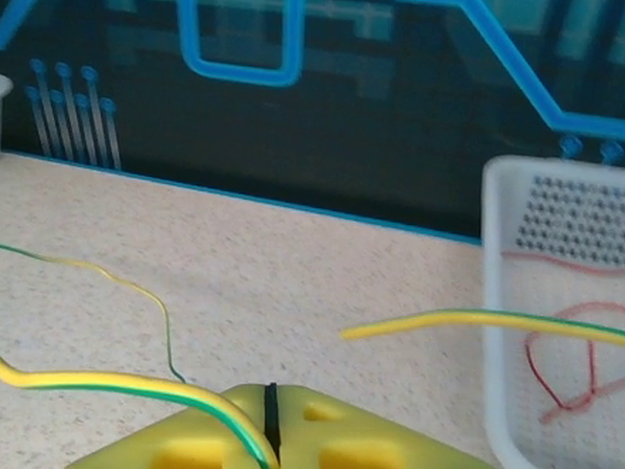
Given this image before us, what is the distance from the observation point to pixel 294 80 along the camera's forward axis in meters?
0.582

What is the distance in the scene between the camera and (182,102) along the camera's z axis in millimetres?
632

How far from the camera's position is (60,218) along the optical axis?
620 mm

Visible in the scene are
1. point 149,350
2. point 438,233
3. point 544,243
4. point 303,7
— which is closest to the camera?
point 149,350

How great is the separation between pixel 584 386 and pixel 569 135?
0.765 feet

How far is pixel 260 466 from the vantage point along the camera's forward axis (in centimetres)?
6.6

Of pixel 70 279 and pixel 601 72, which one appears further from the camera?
pixel 70 279

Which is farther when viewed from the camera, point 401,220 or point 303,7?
point 401,220

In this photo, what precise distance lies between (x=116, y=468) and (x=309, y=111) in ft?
1.837

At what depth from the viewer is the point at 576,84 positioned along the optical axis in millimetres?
520

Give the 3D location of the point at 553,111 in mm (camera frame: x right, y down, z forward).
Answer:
(228, -118, 540)

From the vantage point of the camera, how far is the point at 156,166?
702mm

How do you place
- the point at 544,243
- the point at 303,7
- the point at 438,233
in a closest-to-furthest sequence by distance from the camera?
1. the point at 303,7
2. the point at 544,243
3. the point at 438,233

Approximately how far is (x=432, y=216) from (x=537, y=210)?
11.4cm

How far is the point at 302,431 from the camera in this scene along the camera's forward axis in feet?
0.246

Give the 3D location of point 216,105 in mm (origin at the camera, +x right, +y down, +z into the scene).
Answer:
(-111, -148, 624)

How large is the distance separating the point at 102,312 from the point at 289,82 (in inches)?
11.90

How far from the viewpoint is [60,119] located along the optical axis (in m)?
0.691

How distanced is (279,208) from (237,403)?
0.575 metres

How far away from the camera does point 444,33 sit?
0.518 metres

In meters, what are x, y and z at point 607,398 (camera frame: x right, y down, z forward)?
(0.239, 0.133, 0.476)

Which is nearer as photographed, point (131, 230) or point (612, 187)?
point (612, 187)
